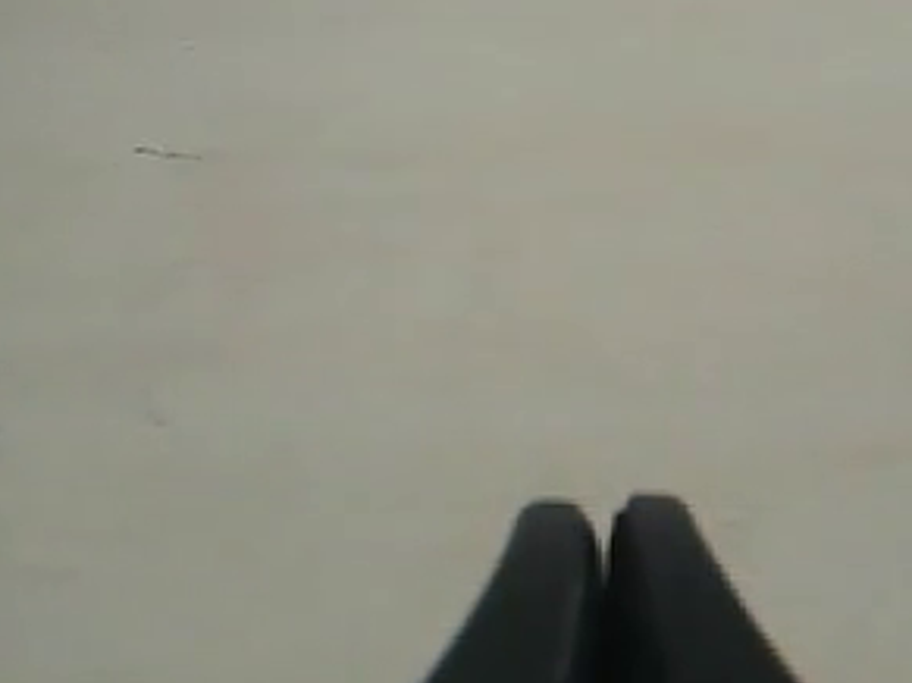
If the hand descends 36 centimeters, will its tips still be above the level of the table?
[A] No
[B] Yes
A

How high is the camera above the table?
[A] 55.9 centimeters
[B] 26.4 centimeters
B

